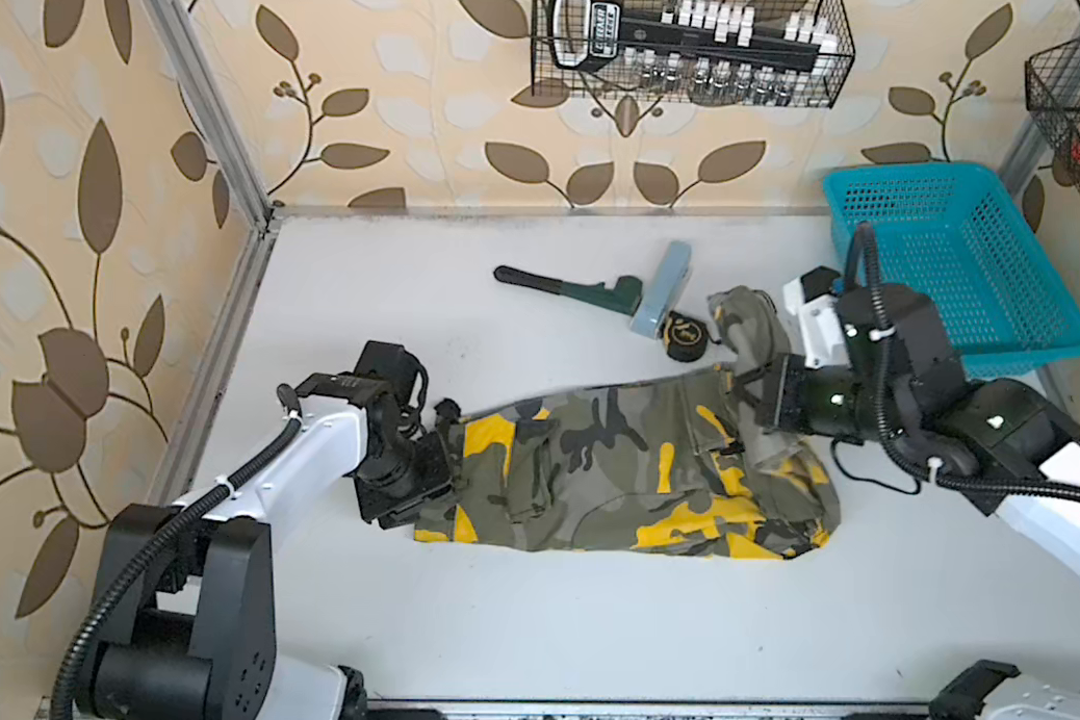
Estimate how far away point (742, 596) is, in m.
0.870
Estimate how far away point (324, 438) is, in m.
0.585
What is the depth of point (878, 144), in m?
1.170
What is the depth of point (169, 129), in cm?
105.9
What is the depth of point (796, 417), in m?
0.650
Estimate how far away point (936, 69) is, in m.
1.066
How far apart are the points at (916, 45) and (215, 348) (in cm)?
107.8
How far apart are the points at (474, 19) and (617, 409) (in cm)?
54.0
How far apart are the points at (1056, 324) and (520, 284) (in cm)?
71.8
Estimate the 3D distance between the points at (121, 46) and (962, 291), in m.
1.174
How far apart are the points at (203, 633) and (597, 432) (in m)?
0.558
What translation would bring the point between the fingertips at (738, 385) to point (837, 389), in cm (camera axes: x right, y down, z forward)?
5.3, -1.2, -12.7
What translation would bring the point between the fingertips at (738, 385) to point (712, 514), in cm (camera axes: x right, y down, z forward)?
-0.3, 16.3, 12.8
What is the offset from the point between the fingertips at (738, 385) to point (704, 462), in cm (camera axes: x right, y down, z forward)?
0.0, 11.9, 19.6
